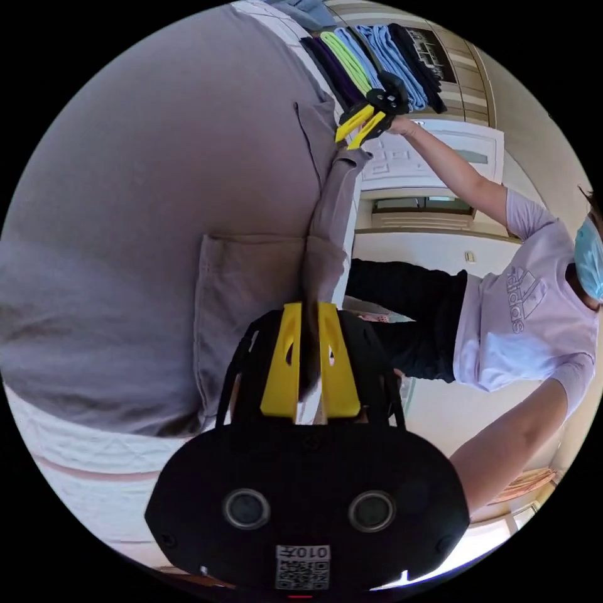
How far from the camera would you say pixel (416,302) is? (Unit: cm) around 44.6 centimeters
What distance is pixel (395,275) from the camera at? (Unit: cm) around 47.5 centimeters
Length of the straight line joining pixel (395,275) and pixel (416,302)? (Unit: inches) around 3.9 inches
